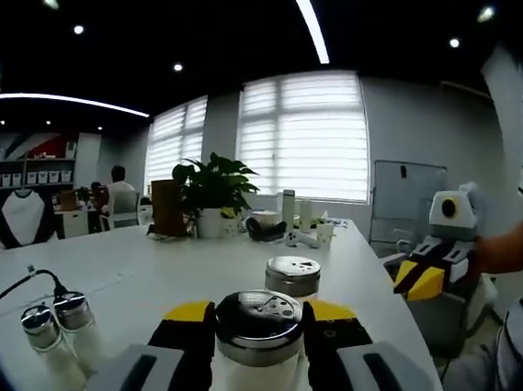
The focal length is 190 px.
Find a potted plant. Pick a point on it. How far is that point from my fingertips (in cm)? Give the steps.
Where the fingertips would meet: at (257, 292), depth ≈ 12.4 cm
Potted plant: at (212, 188), depth ≈ 77.5 cm
Forward = object depth - fingertip depth = 77.5 - 12.4 = 65.1 cm
Right of the fingertips ≈ -19.6 cm
Down from the fingertips ≈ -17.0 cm
Straight-line distance = √(forward² + right² + down²) = √(65.1² + (-19.6)² + (-17.0)²) = 70.1 cm
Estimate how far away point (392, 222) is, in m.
1.60
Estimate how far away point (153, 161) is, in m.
3.45
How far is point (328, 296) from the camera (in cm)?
33.8
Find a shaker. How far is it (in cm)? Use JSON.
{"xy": [257, 321], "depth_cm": 9.3}
